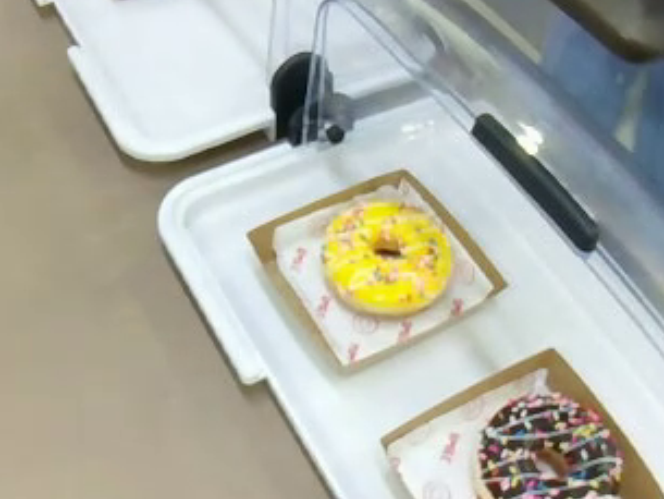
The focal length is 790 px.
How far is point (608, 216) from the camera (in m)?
0.36
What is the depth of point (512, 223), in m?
0.60
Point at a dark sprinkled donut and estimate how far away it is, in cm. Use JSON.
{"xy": [547, 460], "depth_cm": 45.0}
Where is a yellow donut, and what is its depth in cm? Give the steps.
Location: (386, 253)
Edges: (323, 259), (451, 259)
Size in pixels = 451 − 323 = 128 px
True size ≈ 9.1 cm
Distance = focal length × true size ÷ size in pixels = 790 × 9.1 ÷ 128 = 56.2 cm
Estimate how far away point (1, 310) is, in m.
0.57
